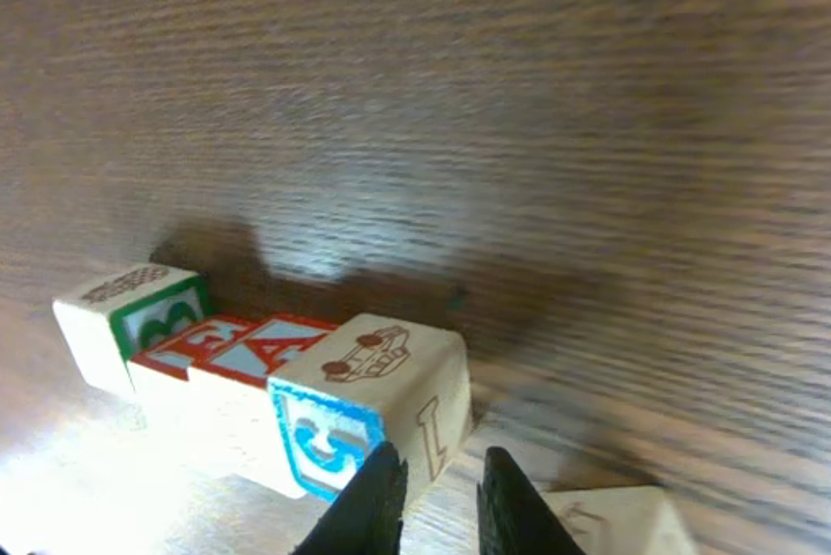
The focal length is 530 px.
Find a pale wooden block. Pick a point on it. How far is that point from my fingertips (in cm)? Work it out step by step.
Where the fingertips would meet: pixel (436, 472), depth ≈ 9.5 cm
Pale wooden block: pixel (134, 306), depth ≈ 14.3 cm
Ahead = object depth - fingertip depth = 14.3 - 9.5 = 4.8 cm
Right of the fingertips ≈ -8.3 cm
Down from the fingertips ≈ -2.7 cm
Distance = √(ahead² + right² + down²) = √(4.8² + (-8.3)² + (-2.7)²) = 10.0 cm
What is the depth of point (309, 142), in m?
0.117
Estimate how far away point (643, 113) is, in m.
0.080
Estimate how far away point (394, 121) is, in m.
0.103
